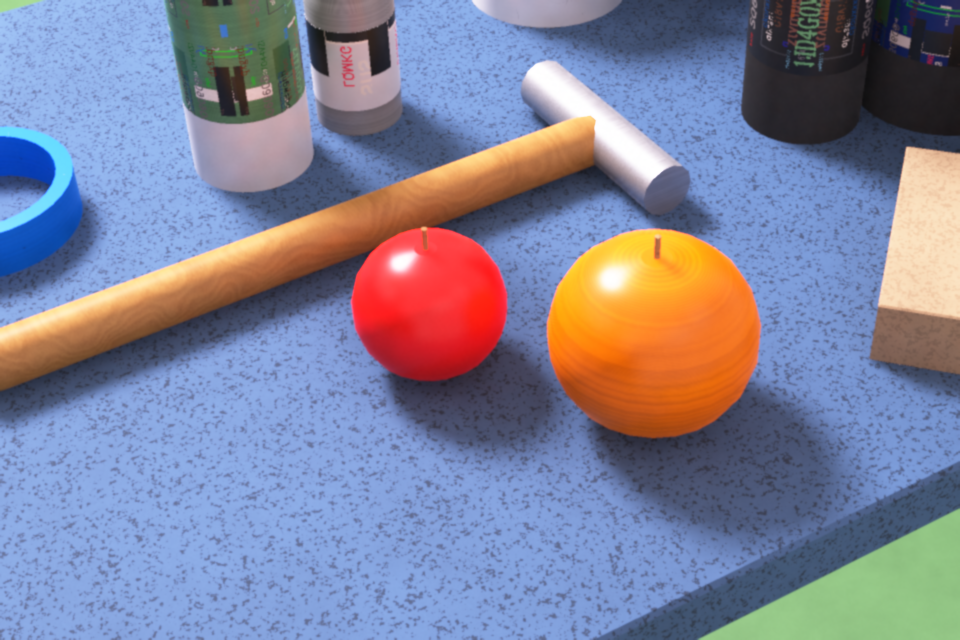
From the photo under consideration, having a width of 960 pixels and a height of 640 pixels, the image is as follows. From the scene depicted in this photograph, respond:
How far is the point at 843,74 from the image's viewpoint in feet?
2.53

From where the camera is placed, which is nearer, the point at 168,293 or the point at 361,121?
the point at 168,293

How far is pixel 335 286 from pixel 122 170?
0.15 meters

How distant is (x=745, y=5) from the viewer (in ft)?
2.95

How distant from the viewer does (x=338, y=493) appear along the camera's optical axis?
0.63 m

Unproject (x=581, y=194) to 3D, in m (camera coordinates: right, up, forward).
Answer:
(0.049, 0.061, 0.769)

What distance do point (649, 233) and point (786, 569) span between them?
0.457 feet

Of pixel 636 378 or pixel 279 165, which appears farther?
pixel 279 165

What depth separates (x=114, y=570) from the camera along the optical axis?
60.0 cm

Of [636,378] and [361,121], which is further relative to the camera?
[361,121]

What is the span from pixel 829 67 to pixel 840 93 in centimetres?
1.9

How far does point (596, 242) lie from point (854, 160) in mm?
143

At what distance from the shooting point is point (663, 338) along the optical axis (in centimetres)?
59.1

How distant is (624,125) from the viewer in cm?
76.5

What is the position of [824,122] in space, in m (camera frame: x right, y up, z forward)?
(0.170, 0.097, 0.786)

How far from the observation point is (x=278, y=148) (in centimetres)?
76.9

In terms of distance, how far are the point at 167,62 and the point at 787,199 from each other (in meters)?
0.35

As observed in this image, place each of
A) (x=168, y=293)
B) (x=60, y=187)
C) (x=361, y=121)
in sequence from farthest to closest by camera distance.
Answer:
1. (x=361, y=121)
2. (x=60, y=187)
3. (x=168, y=293)

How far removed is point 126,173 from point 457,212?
17.5 cm

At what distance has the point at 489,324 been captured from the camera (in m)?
0.65

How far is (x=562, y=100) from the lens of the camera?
0.79 metres

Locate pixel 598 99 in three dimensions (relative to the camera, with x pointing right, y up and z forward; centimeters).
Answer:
(5.8, 10.9, 78.6)

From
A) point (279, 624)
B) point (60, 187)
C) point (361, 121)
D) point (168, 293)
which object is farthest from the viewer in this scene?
point (361, 121)
